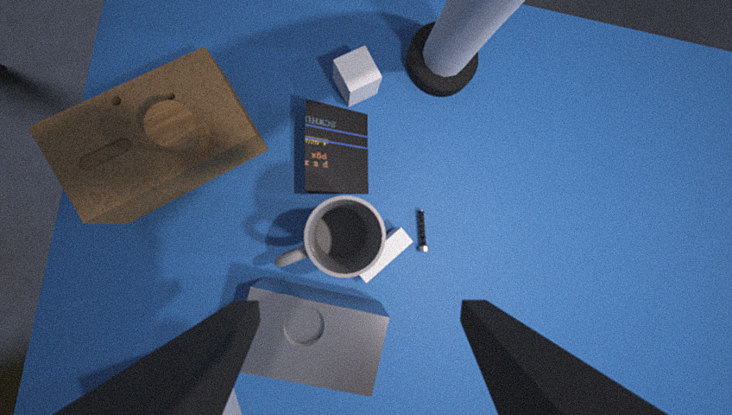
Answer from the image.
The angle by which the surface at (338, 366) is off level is 0°.
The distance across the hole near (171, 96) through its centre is 0.7 centimetres.
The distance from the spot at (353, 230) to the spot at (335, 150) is 9.5 centimetres.
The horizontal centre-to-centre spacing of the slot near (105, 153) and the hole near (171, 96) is 8.0 centimetres.
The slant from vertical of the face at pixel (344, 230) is 90°.
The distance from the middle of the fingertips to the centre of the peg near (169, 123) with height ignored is 19.1 centimetres.
